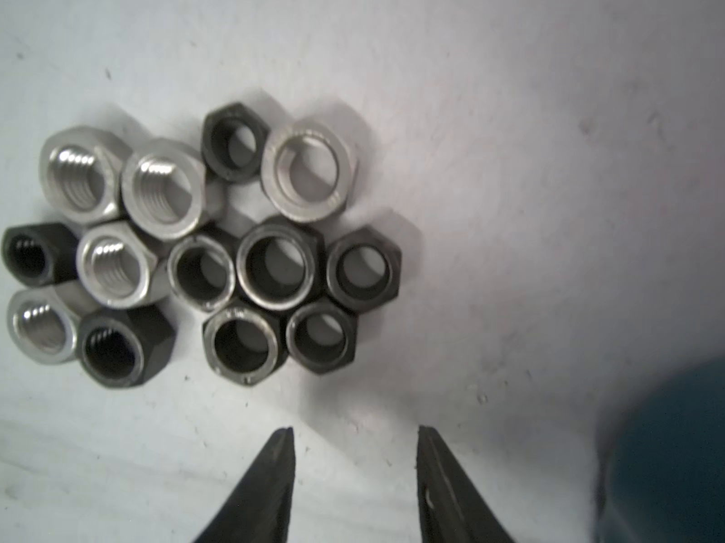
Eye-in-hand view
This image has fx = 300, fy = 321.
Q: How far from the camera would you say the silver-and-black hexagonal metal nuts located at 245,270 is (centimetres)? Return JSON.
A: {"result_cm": 8.5}
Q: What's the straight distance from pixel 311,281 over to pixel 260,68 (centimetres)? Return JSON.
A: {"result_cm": 5.7}
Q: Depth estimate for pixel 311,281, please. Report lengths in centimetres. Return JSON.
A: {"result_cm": 8.4}
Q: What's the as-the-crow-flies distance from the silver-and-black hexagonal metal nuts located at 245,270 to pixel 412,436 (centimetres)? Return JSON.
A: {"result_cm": 7.5}
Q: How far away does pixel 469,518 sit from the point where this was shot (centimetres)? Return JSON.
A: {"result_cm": 6.1}
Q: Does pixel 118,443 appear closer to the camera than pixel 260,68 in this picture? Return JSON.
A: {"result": false}
